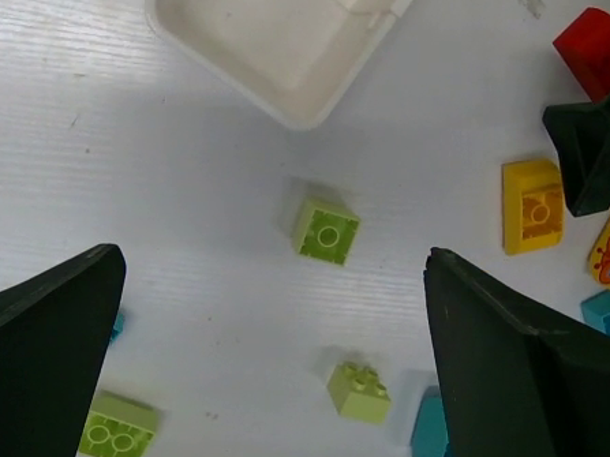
Q1. Depth of the spot at (408, 199) from the viewer in inches? Reply in plain English.
A1. Roughly 13.7 inches from the viewpoint.

Q2. Let me check the distance from the spot at (2, 220) to the spot at (408, 199). I need it in inches. Reply in plain English.
A2. Best guess: 9.6 inches.

Q3. Estimate the distance between the camera and the spot at (208, 408). I need it in inches. Reply in plain English.
A3. I'd estimate 14.5 inches.

Q4. Please tell me the depth of the spot at (597, 306) as seen from the camera. I need it in inches. Reply in plain English.
A4. I'd estimate 15.7 inches.

Q5. Can you tell how far the spot at (599, 2) is from the camera in inches? Reply in plain English.
A5. 13.2 inches from the camera.

